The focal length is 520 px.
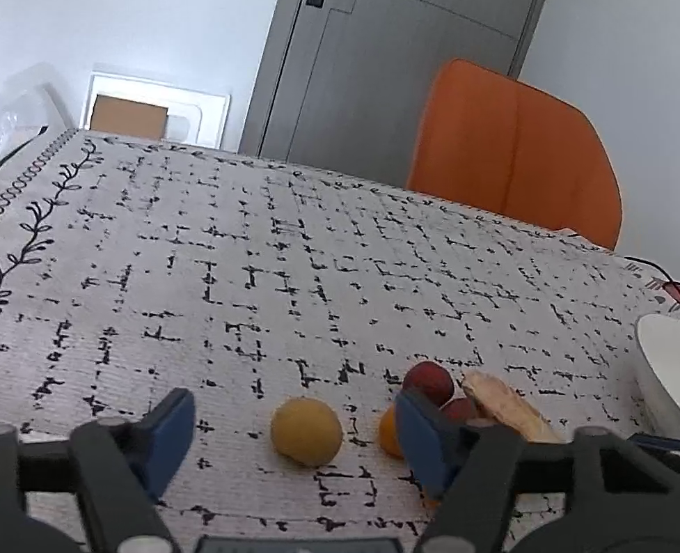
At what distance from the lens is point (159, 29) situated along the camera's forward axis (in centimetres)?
143.8

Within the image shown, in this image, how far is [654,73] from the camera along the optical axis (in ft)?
3.655

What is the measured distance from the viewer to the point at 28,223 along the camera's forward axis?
270mm

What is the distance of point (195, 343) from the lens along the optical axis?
0.227m

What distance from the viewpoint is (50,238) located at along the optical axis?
10.51 inches

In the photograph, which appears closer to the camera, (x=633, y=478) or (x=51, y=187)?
(x=633, y=478)

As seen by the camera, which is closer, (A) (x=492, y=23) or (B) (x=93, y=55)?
(B) (x=93, y=55)

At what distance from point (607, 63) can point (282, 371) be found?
149.6 centimetres

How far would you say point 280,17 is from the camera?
1487mm

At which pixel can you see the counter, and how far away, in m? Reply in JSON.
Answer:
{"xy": [234, 257], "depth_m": 0.308}

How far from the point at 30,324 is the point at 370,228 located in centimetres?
27.3

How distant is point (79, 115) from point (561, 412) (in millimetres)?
1687

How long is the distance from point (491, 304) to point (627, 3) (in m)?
1.389

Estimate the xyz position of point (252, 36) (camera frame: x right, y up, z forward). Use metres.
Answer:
(-0.269, 0.767, 1.513)

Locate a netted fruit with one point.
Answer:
[509, 410]

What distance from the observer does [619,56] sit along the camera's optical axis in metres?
1.246

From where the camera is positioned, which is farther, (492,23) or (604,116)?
(492,23)

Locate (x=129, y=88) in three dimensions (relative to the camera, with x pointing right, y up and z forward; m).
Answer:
(-0.666, 0.606, 1.489)

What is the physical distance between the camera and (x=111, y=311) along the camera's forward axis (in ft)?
0.746

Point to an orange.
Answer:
[390, 432]

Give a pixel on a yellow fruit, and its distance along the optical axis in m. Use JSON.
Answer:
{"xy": [307, 431], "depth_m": 0.187}
